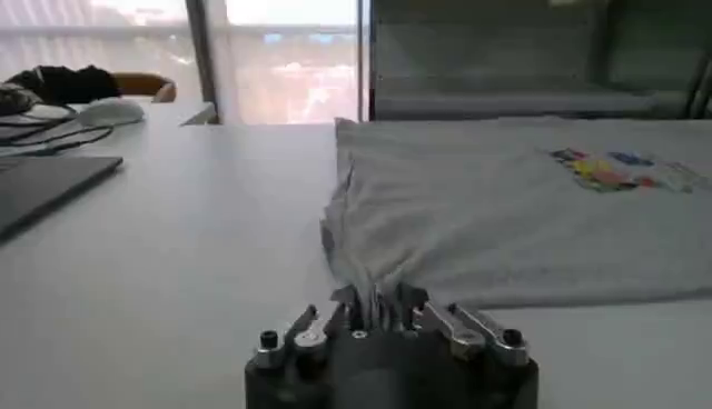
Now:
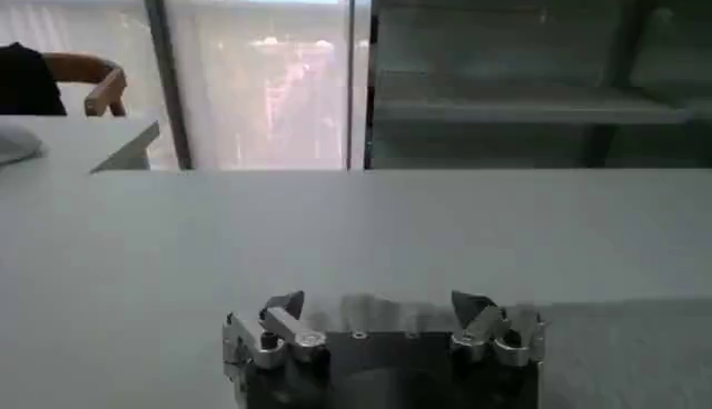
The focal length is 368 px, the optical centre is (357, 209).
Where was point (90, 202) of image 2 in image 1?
[184, 137]
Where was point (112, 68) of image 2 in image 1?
[167, 82]
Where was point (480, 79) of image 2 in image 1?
[471, 80]
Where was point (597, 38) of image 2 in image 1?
[576, 42]
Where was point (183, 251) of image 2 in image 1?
[244, 152]
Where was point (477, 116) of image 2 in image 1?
[463, 106]
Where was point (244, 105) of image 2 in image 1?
[271, 111]
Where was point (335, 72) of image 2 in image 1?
[348, 81]
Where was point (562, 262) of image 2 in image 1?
[467, 155]
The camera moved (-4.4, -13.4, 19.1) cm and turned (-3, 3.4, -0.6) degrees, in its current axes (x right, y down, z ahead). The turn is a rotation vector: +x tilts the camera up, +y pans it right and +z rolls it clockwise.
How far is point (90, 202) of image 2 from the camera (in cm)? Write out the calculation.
Match in image 1: (184, 137)
Lens distortion: small
With the camera's turn undone = (184, 137) rotated by (3, -3.4, 0.6) degrees = (155, 112)
Shift in y = 112 - 202 = -90 px
Pixels from centre = 112 - 209 = -97 px
Depth = (focal length × move down - pixels from centre × move ahead) / shift = (368 × (-13.4) - (-97) × 19.1) / (-90) = (-4931.2 - (-1852.7)) / (-90) = -3078.5 / (-90) = 34.2 cm
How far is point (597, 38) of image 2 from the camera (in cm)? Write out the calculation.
Match in image 1: (576, 42)
Lens distortion: small
With the camera's turn undone = (576, 42) rotated by (3, -3.4, 0.6) degrees = (554, 26)
Shift in x = 554 - 597 = -43 px
Pixels from centre = 554 - 357 = 197 px
Depth = (focal length × move right - pixels from centre × move ahead) / shift = (368 × (-4.4) - 197 × 19.1) / (-43) = (-1619.2 - 3762.7) / (-43) = -5381.9 / (-43) = 125.2 cm
